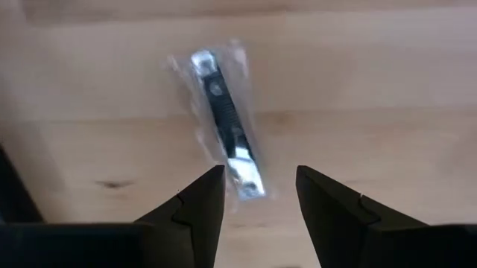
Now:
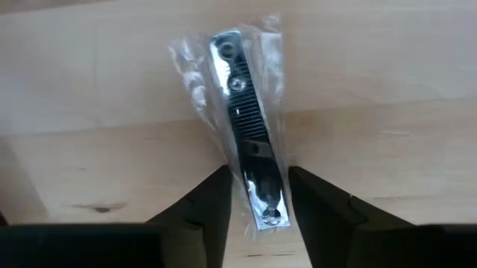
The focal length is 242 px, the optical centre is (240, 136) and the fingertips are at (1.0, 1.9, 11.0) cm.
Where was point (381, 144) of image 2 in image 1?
[342, 139]
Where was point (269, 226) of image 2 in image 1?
[249, 197]
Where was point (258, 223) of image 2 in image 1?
[240, 195]
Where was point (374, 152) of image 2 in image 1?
[338, 145]
